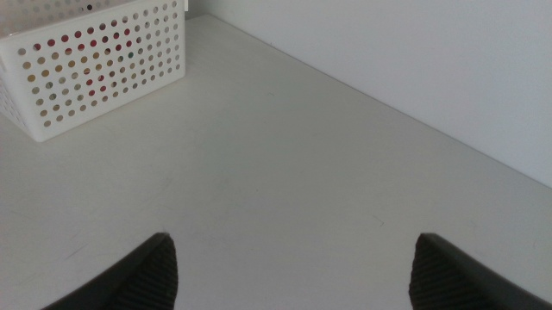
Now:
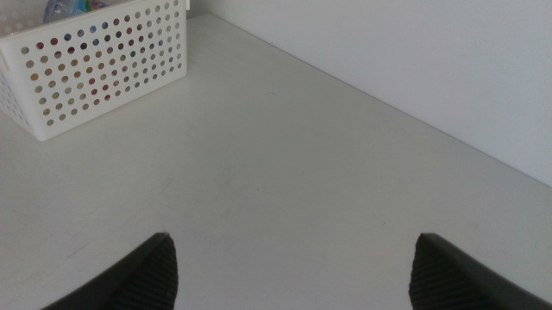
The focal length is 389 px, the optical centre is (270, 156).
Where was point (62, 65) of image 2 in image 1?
[59, 67]
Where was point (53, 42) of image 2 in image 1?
[50, 43]
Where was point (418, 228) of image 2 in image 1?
[418, 228]
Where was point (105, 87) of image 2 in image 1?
[103, 88]
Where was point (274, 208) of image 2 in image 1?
[273, 209]
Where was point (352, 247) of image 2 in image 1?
[351, 247]
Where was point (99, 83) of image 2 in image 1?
[97, 84]
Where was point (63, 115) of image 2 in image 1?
[60, 117]
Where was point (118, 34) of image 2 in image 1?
[116, 35]
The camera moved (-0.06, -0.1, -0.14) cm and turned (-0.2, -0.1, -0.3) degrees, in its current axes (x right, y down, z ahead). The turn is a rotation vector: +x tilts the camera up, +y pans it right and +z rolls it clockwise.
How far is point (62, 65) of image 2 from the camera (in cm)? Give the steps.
Match in image 1: (59, 67)
Lens distortion: small
Corrected for the turn = (59, 67) rotated by (0.2, 0.1, 0.3) degrees = (60, 65)
Parallax in x = 60 - 62 = -2 px, too small to triangulate
Depth by eye ≈ 43.9 cm
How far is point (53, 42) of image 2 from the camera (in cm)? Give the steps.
Match in image 1: (50, 43)
Lens distortion: small
Corrected for the turn = (50, 43) rotated by (0.2, 0.1, 0.3) degrees = (51, 40)
Parallax in x = 51 - 53 = -2 px, too small to triangulate
Depth by eye ≈ 41.6 cm
